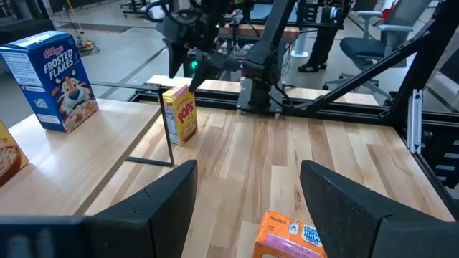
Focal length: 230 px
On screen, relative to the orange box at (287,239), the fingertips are higher.
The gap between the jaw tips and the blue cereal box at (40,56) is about 0.317 metres.
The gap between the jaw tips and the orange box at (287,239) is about 0.164 metres.
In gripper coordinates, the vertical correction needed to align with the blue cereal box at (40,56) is 0.045 metres up.
